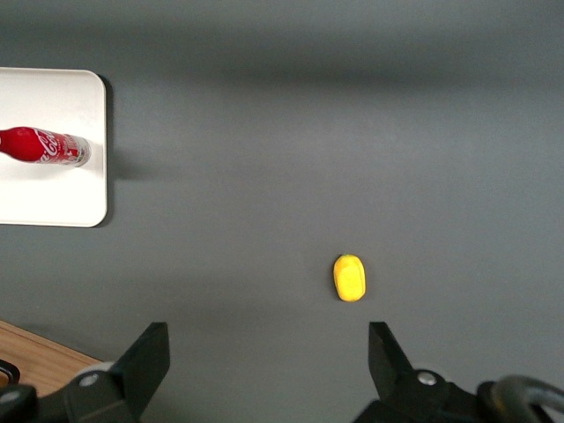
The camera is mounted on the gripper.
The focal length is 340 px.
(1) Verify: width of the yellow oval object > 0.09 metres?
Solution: no
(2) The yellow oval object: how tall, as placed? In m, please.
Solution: 0.040 metres
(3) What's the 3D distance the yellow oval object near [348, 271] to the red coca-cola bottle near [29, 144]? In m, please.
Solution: 0.501 metres
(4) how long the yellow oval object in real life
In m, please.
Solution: 0.078 metres
